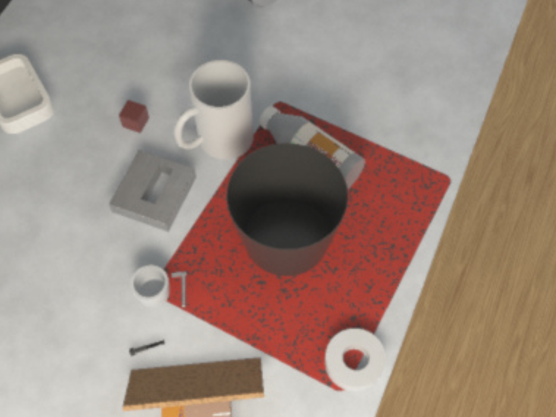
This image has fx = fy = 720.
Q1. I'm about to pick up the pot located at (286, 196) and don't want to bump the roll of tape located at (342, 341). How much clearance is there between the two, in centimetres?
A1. 9.0

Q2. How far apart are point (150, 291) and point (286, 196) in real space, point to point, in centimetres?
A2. 21.5

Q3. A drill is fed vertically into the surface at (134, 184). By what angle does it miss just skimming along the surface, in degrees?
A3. 90

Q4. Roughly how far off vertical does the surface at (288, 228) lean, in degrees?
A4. 90

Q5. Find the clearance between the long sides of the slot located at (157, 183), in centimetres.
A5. 2.1

